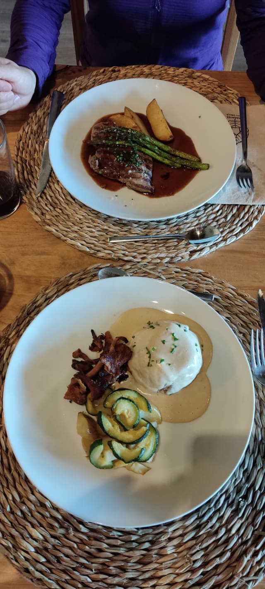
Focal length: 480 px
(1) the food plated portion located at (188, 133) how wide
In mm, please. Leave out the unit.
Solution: 304
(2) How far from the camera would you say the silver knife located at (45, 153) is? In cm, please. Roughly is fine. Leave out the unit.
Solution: 78
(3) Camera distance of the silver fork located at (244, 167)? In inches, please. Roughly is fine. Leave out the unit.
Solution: 30
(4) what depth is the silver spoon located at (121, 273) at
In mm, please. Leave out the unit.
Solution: 670
